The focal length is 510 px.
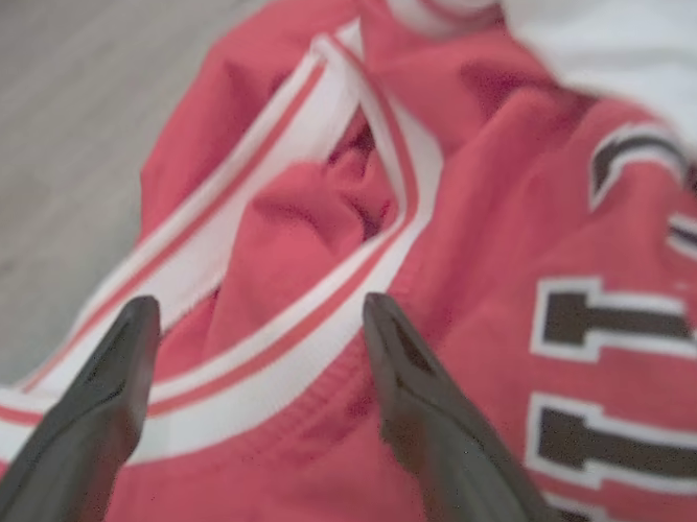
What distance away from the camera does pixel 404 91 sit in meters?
0.138

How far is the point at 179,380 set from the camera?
0.117m

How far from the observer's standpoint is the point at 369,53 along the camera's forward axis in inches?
5.66

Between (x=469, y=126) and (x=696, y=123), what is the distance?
0.150 feet

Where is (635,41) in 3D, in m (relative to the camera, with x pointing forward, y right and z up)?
(0.129, 0.066, 0.051)

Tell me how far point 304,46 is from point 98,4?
109.0 cm

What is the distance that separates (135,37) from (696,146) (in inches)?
39.83

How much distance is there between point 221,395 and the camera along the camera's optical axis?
11.3 cm

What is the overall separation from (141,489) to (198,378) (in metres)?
0.027

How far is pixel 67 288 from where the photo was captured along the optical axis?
1.974 ft

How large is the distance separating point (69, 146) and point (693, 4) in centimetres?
82.4

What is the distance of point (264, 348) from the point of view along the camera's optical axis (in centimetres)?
11.5

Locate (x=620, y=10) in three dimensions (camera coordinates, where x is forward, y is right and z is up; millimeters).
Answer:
(131, 64, 59)

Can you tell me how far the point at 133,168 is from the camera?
0.719 m

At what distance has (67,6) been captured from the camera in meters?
1.005

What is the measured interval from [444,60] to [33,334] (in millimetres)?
607

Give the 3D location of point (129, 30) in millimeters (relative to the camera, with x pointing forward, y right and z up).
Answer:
(930, -420, 447)

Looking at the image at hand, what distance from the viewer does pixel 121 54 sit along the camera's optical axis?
2.916 feet
